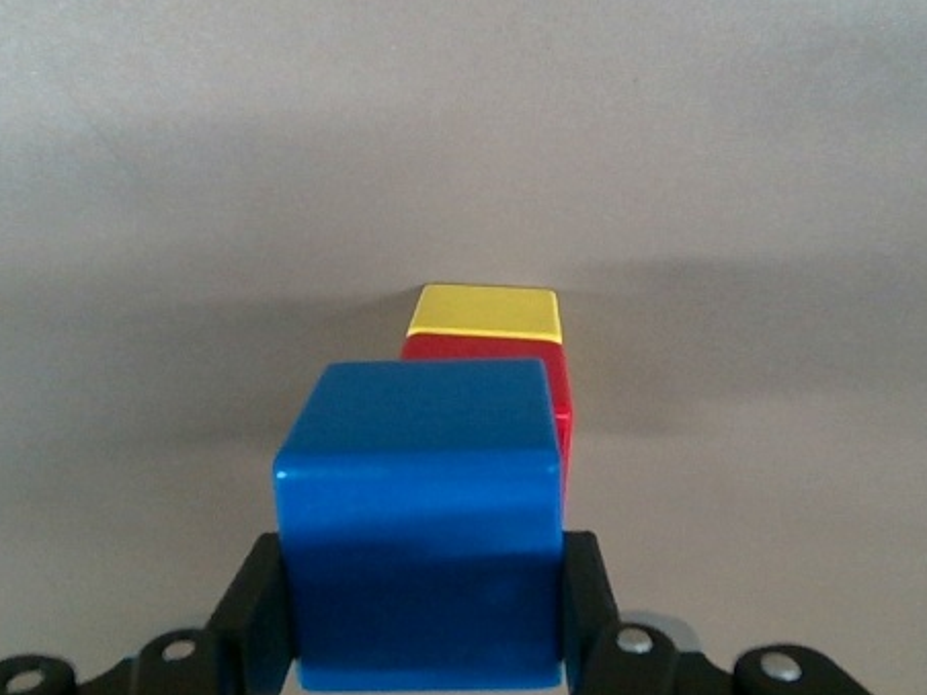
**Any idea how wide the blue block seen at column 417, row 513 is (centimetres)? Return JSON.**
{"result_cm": 4.9}

